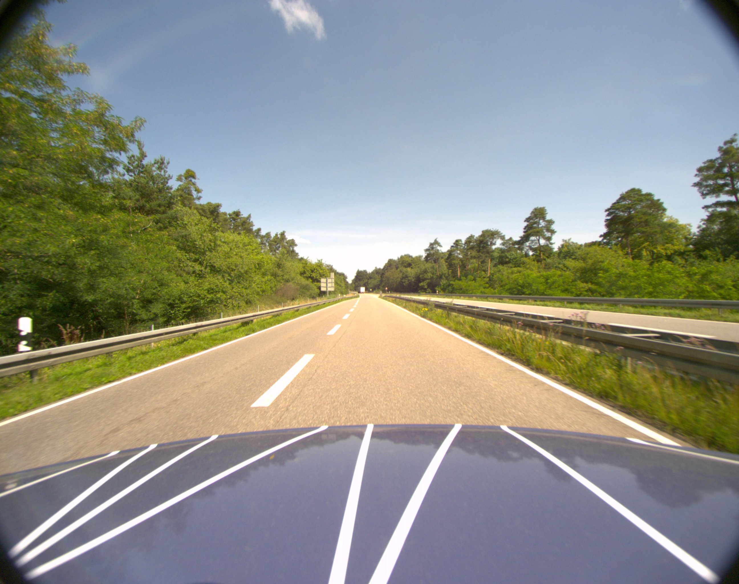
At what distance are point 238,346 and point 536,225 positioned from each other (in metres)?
54.6

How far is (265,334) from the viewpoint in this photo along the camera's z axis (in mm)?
11113

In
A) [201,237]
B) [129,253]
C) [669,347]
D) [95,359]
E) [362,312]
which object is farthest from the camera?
[201,237]

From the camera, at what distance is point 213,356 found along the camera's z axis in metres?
7.39

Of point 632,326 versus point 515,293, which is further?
point 515,293

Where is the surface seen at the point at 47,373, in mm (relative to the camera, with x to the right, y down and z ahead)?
(-5617, 1357, 4511)

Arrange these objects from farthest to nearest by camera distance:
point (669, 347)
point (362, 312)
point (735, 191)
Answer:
point (735, 191) → point (362, 312) → point (669, 347)

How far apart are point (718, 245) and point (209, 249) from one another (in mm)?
70414

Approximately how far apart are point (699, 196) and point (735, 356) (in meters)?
39.2

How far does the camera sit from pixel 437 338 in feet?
29.3

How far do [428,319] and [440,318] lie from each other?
5.25 ft

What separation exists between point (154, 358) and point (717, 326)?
60.3ft

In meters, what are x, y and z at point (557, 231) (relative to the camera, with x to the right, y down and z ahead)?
(33.78, -11.41, 47.06)

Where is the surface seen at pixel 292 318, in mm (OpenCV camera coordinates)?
(-5038, 1531, 16760)

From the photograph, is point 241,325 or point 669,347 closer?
point 669,347

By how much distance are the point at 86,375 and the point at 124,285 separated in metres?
4.21

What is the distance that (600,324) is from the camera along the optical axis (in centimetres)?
1070

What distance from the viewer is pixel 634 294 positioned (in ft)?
57.2

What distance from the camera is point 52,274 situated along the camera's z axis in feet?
23.3

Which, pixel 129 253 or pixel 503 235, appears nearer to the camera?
pixel 129 253

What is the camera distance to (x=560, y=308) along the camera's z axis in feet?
58.1

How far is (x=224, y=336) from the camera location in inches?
400

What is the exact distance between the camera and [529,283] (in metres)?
25.8
